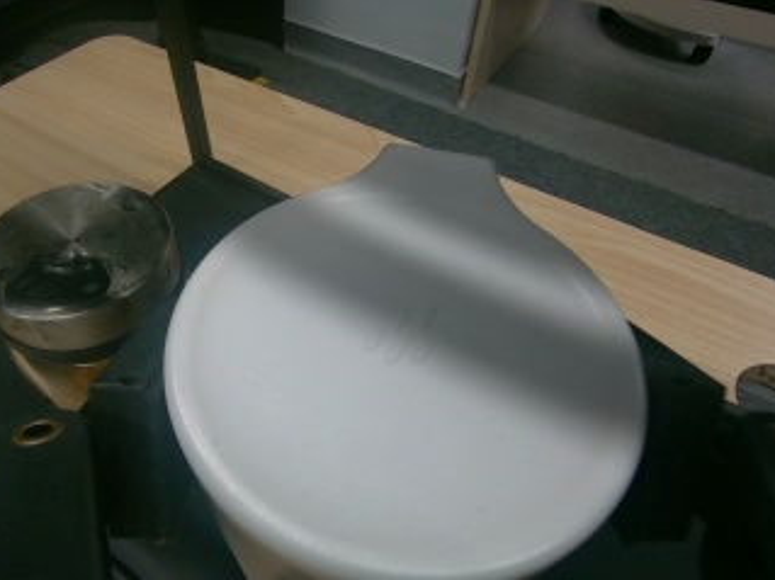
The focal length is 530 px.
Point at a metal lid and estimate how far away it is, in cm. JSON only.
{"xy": [74, 263], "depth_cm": 14.3}
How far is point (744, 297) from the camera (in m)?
0.29
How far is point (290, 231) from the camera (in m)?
0.09
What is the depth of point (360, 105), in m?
1.61
